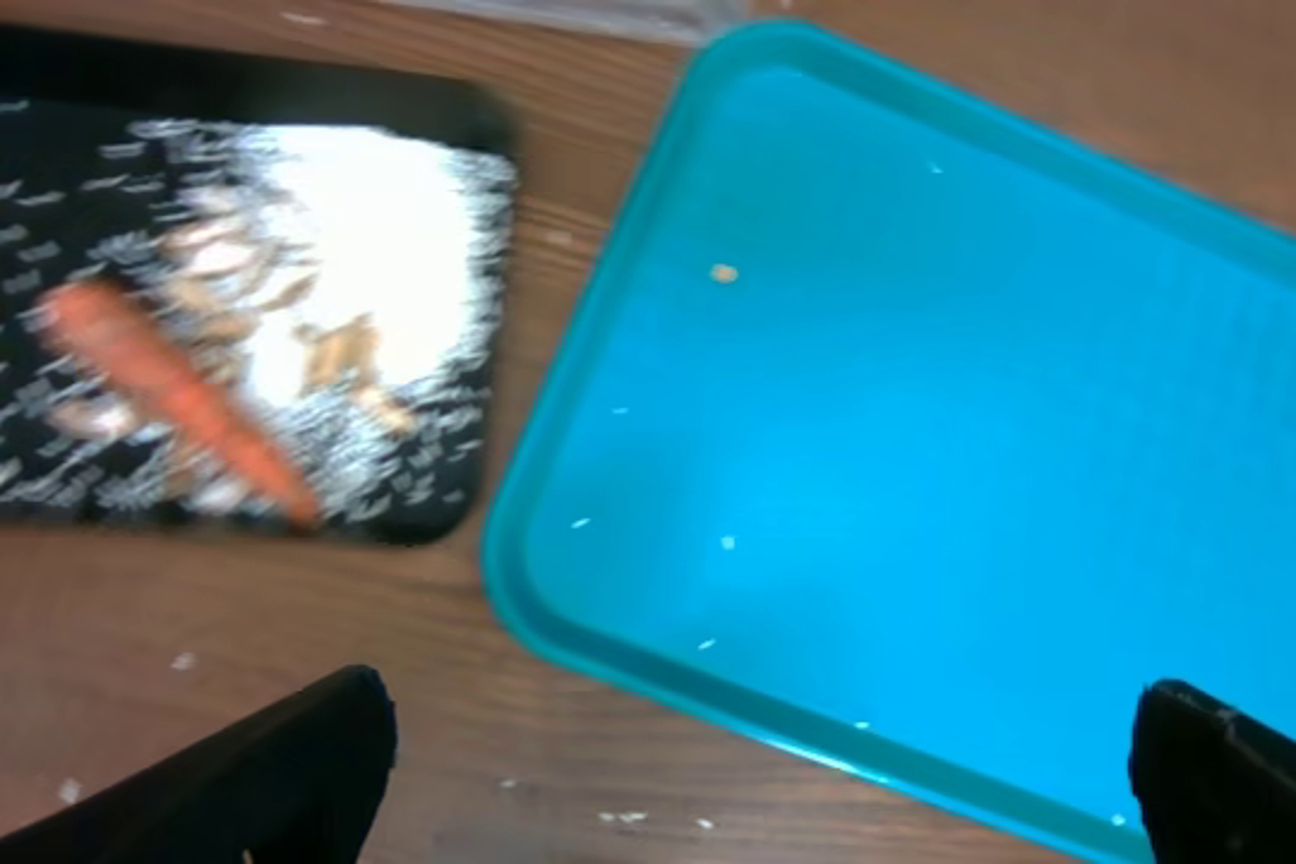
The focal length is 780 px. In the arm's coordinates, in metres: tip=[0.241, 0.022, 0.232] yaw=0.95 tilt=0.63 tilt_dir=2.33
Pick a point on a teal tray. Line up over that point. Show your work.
Teal tray: at (985, 469)
Going straight down, the gripper lands at: (684, 604)
Offset right in the image ≈ 0.134 m
Offset up in the image ≈ 0.060 m
Image right, in the arm's axes = (cos(yaw), sin(yaw)) = (cos(0.95), sin(0.95)) = (0.582, 0.813)
Image up, in the arm's axes = (-sin(yaw), cos(yaw)) = (-0.813, 0.582)
Move = offset right × image right + offset up × image up = 0.134 × (0.582, 0.813) + 0.060 × (-0.813, 0.582) = (0.029, 0.144) m
New position = tip + move = (0.241, 0.022) + (0.029, 0.144) = (0.270, 0.166) m
Length of the move = √(0.029² + 0.144²) = 0.147 m
Lined up before moving (within 0.02 m)? 0.147 ≥ 0.02, so no
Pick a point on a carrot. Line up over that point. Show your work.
Carrot: at (104, 332)
Going straight down, the gripper lands at: (684, 604)
Offset right in the image ≈ -0.216 m
Offset up in the image ≈ 0.099 m
Image right, in the arm's axes = (cos(yaw), sin(yaw)) = (cos(0.95), sin(0.95)) = (0.582, 0.813)
Image up, in the arm's axes = (-sin(yaw), cos(yaw)) = (-0.813, 0.582)
Move = offset right × image right + offset up × image up = -0.216 × (0.582, 0.813) + 0.099 × (-0.813, 0.582) = (-0.206, -0.118) m
New position = tip + move = (0.241, 0.022) + (-0.206, -0.118) = (0.035, -0.096) m
Length of the move = √((-0.206)² + (-0.118)²) = 0.237 m
Lined up before moving (within 0.02 m)? 0.237 ≥ 0.02, so no
